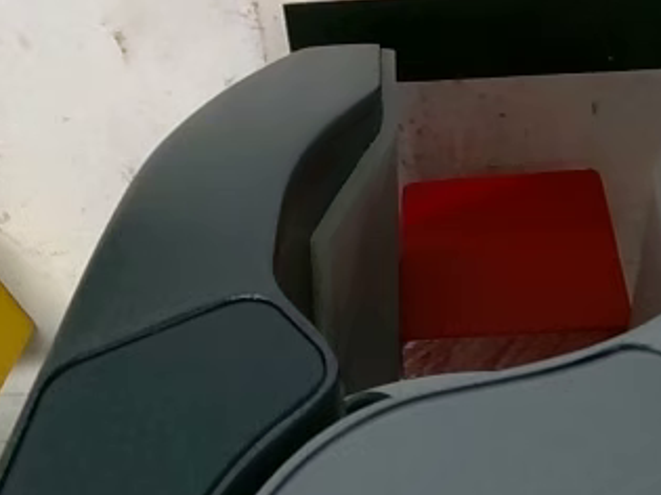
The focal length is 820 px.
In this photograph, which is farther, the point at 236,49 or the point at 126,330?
the point at 236,49

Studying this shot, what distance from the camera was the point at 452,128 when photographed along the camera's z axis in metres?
0.17

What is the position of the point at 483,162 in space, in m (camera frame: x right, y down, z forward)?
(0.033, -0.018, 0.172)

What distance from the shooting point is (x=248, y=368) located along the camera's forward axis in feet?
0.24

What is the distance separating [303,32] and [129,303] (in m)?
0.09

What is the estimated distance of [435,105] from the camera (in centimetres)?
16.4

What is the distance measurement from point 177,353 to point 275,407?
0.037ft

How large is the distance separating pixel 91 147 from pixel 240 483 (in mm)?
128

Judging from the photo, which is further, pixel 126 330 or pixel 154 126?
pixel 154 126

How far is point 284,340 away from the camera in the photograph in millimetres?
74

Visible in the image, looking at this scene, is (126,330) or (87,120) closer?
(126,330)

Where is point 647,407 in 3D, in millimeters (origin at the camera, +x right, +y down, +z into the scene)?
(24, 12, 62)

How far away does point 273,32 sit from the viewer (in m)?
0.16

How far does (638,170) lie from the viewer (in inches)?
6.68

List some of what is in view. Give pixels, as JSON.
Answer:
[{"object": "red cube", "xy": [510, 250]}]

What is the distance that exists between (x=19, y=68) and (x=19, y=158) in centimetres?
2.3

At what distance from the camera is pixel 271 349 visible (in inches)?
2.88

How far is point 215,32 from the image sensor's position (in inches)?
6.21
